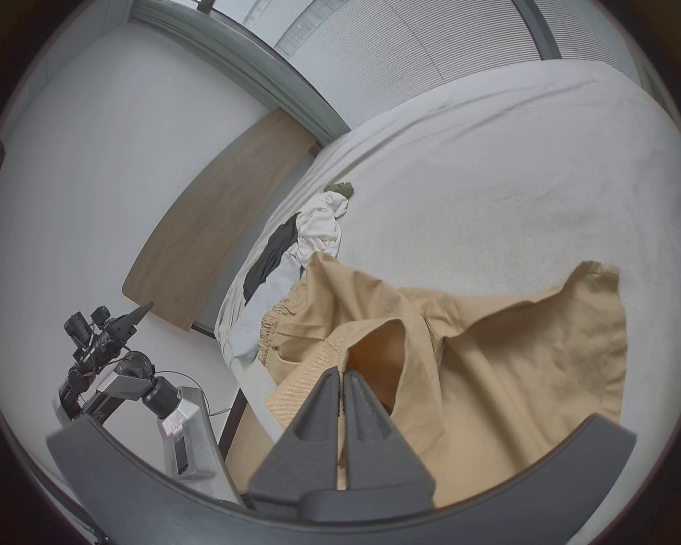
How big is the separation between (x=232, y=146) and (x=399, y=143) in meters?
0.958

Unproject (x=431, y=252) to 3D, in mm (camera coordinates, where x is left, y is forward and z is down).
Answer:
(-129, 239, -29)

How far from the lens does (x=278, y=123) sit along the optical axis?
1.020 metres

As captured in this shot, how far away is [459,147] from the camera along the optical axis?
29.3cm

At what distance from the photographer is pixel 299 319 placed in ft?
0.697

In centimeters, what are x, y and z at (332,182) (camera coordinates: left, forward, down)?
(2.6, 64.4, -33.9)

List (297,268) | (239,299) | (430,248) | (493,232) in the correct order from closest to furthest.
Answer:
(493,232) → (430,248) → (297,268) → (239,299)

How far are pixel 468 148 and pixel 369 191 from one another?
25.0 centimetres

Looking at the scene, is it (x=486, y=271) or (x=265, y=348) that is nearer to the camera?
(x=486, y=271)

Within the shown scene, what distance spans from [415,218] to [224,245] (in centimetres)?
91.1

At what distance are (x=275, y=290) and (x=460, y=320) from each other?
431 mm

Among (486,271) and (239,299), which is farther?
(239,299)

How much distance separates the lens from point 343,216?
1.525ft

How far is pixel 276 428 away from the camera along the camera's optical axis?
0.246m

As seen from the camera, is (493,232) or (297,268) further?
(297,268)

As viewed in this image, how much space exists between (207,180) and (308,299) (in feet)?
3.298

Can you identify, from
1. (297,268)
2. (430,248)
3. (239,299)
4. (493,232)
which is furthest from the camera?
(239,299)

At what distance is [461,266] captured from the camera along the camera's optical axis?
0.199m

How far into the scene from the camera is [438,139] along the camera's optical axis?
0.353 metres

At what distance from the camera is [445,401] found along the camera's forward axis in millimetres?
136

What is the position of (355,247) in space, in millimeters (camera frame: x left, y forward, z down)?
(-33, 364, -52)

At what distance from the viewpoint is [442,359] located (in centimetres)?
15.2

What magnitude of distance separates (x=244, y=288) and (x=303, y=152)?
105.9 cm
